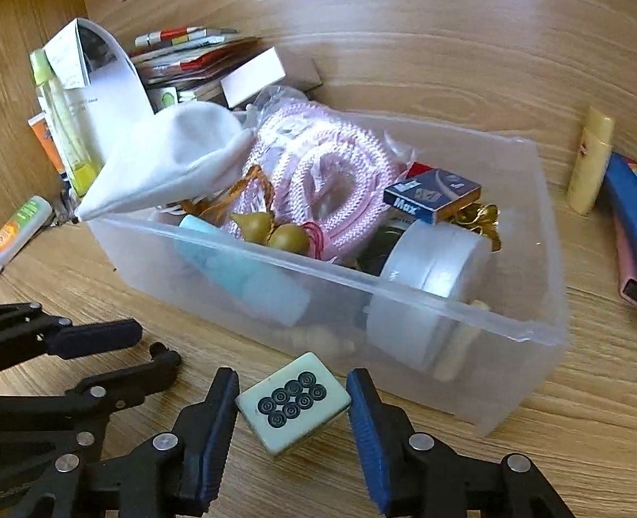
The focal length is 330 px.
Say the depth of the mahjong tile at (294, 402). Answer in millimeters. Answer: ~104 mm.
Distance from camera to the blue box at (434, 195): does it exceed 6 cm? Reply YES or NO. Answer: YES.
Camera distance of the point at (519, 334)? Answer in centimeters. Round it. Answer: ~8 cm.
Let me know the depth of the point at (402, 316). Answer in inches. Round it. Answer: ~4 in.
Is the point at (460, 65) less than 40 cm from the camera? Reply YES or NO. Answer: YES.
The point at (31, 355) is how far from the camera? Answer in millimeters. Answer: ~123 mm.
